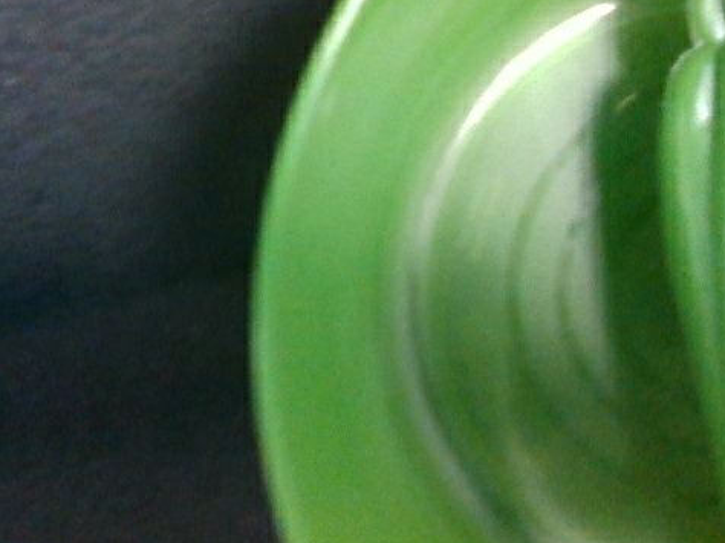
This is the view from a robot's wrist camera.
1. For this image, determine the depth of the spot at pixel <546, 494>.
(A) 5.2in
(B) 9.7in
A
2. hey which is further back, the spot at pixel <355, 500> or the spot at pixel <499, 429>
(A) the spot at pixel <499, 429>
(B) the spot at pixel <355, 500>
A
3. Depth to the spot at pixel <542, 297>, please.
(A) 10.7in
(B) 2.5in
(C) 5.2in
C
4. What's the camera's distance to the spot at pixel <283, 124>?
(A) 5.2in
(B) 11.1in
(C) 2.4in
A
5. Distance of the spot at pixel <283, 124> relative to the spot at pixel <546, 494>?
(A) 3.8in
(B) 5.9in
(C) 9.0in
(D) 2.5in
D
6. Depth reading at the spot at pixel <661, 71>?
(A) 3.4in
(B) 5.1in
B
